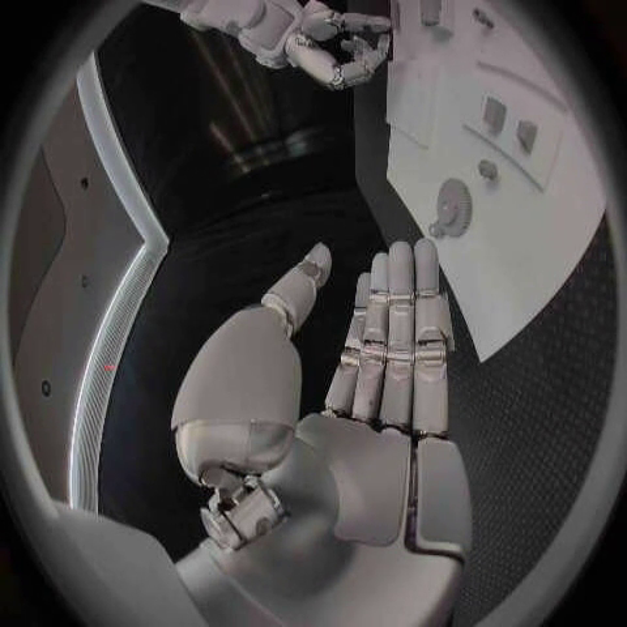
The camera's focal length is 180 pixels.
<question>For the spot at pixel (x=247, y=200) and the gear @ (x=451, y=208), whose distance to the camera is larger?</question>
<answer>The spot at pixel (x=247, y=200) is the farther one.</answer>
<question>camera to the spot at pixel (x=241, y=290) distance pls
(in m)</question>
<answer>It's about 0.866 metres away.</answer>
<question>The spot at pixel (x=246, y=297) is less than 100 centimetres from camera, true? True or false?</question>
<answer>True</answer>
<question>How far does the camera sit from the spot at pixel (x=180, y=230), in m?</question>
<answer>About 1.014 metres.</answer>
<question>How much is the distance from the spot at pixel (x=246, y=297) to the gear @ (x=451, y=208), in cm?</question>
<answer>85.5 centimetres</answer>
